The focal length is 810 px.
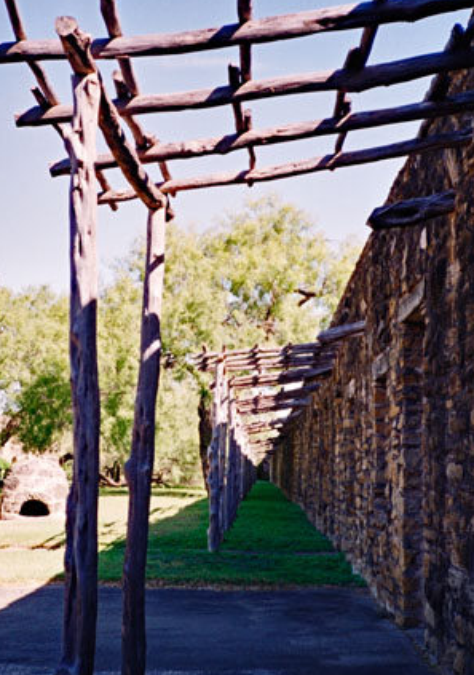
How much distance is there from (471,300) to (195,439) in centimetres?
3131

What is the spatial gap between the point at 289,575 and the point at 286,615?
218cm

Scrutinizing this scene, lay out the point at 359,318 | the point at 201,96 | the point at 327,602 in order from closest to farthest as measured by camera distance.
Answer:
the point at 201,96 < the point at 327,602 < the point at 359,318

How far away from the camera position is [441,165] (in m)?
5.83

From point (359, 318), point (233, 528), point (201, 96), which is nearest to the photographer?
point (201, 96)

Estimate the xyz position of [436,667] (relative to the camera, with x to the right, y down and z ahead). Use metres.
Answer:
(1.35, 2.23, 5.39)

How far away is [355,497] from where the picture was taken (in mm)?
10605

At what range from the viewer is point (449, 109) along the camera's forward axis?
14.4ft

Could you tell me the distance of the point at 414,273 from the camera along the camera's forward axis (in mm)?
6742

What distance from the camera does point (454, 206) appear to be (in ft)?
17.5

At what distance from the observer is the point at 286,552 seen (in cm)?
1236

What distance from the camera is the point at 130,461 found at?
5.02 m

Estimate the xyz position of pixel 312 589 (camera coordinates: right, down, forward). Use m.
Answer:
(0.83, 2.81, 8.94)

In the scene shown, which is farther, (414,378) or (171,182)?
(414,378)

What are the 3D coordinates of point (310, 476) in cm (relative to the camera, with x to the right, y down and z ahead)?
(172, 326, 1894)

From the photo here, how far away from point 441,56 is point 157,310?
7.86 ft

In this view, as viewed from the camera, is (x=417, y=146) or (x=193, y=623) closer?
(x=417, y=146)

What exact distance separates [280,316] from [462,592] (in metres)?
24.7

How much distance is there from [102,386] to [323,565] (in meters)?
16.4

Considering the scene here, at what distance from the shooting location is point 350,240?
33.1 meters

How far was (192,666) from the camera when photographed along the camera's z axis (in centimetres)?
553

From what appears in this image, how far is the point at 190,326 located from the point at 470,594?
21.4m

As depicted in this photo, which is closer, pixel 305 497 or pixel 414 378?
pixel 414 378
